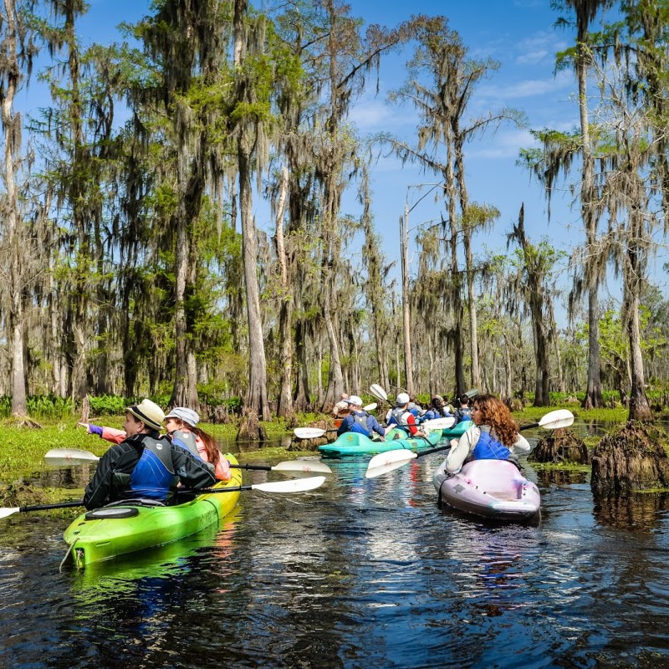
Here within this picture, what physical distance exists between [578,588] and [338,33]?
2924 centimetres

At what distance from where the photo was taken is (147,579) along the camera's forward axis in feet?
19.4

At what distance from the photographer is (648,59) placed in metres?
22.4

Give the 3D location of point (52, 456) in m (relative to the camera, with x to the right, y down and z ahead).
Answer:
(-3.43, 1.48, 8.80)

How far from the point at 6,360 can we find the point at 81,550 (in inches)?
1759

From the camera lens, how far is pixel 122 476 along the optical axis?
6.80 meters

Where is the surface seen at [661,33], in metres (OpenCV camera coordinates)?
(10.11, -9.31, 22.44)

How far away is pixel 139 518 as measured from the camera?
21.6 ft

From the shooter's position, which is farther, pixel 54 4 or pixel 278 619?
pixel 54 4

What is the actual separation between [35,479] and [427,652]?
9.26 m

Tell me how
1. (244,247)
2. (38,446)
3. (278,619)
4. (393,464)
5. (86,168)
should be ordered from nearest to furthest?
1. (278,619)
2. (393,464)
3. (38,446)
4. (244,247)
5. (86,168)

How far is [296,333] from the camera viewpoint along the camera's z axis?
3478 cm

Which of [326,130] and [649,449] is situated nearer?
[649,449]

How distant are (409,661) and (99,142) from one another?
90.9 ft

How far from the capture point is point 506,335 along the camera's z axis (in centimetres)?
4825

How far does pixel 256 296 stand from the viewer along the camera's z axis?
23.4 m

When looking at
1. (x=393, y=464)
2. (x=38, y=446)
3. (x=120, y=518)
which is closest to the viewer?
(x=120, y=518)

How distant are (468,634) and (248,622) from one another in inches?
56.6

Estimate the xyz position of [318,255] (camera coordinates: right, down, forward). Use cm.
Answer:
(-73, -354, 3244)

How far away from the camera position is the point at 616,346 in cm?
4434

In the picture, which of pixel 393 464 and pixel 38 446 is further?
pixel 38 446

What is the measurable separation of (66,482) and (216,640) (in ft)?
25.6

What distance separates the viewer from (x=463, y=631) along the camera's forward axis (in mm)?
4559
